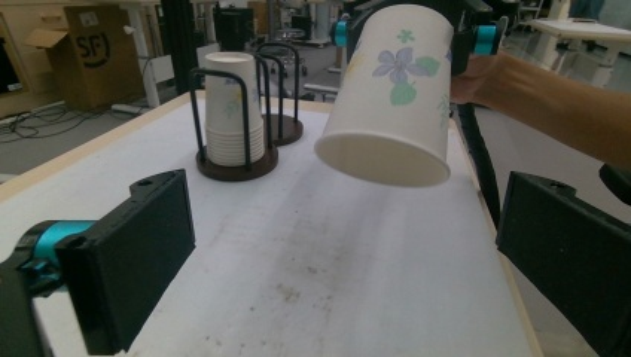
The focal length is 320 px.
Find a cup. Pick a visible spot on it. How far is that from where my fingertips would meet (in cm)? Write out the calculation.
Where the fingertips would meet: at (343, 199), depth ≈ 11.4 cm
Cup: at (381, 143), depth ≈ 13.9 cm
Forward = object depth − fingertip depth = 13.9 − 11.4 = 2.5 cm
Right of the fingertips ≈ 1.9 cm
Down from the fingertips ≈ -2.2 cm
Distance = √(forward² + right² + down²) = √(2.5² + 1.9² + (-2.2)²) = 3.8 cm
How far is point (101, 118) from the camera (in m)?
2.186
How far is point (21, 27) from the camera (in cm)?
204.7
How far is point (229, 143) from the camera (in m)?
0.383
